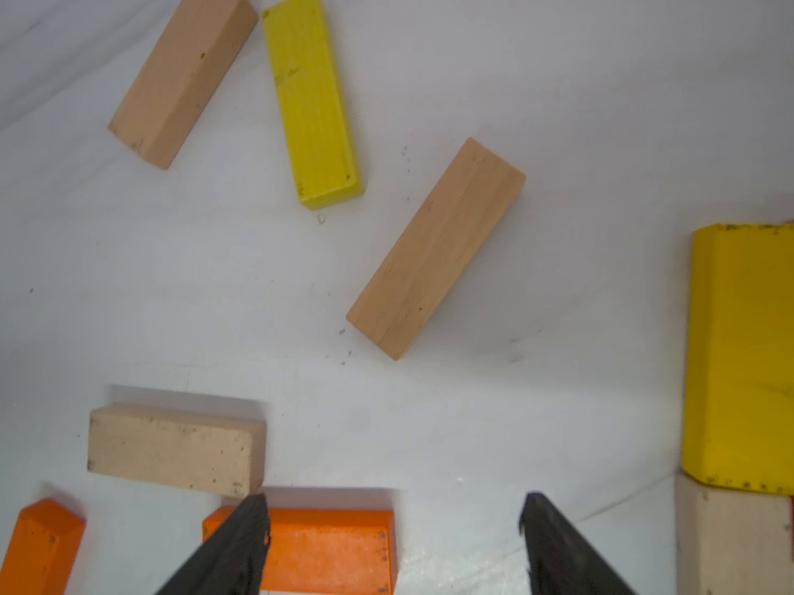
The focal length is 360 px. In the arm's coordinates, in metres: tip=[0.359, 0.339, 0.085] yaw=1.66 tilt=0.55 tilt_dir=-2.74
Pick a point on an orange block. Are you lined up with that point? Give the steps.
Orange block: at (48, 530)
Where the gripper would land: (423, 441)
Error right in the picture ≈ -0.183 m
Error up in the picture ≈ -0.047 m
Picture right, in the arm's axes = (cos(yaw), sin(yaw)) = (cos(1.66), sin(1.66)) = (-0.089, 0.996)
Picture up, in the arm's axes = (-sin(yaw), cos(yaw)) = (-0.996, -0.089)
Move = error right * picture right + error up * picture up = -0.183 * (-0.089, 0.996) + (-0.047) * (-0.996, -0.089) = (0.063, -0.178) m
Goal = tip + move = (0.359, 0.339) + (0.063, -0.178) = (0.422, 0.161) m
Distance to move = sqrt(0.063^2 + (-0.178)^2) = 0.189 m
Lined up (within 0.02 m)? 0.189 >= 0.02, so no
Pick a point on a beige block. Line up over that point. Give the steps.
Beige block: at (149, 444)
Where the gripper would land: (423, 441)
Error right in the picture ≈ -0.127 m
Error up in the picture ≈ -0.005 m
Picture right, in the arm's axes = (cos(yaw), sin(yaw)) = (cos(1.66), sin(1.66)) = (-0.089, 0.996)
Picture up, in the arm's axes = (-sin(yaw), cos(yaw)) = (-0.996, -0.089)
Move = error right * picture right + error up * picture up = -0.127 * (-0.089, 0.996) + (-0.005) * (-0.996, -0.089) = (0.016, -0.126) m
Goal = tip + move = (0.359, 0.339) + (0.016, -0.126) = (0.375, 0.213) m
Distance to move = sqrt(0.016^2 + (-0.126)^2) = 0.127 m
Lined up before moving (within 0.02 m)? 0.127 >= 0.02, so no
